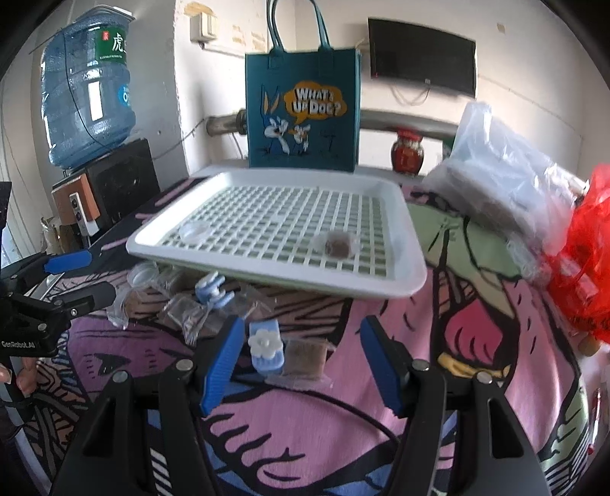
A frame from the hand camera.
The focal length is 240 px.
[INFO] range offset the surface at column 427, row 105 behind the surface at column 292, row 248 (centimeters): 90
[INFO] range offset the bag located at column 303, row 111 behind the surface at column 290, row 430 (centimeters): 33
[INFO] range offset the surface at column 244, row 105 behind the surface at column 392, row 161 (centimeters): 23
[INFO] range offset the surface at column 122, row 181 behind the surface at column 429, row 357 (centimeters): 26
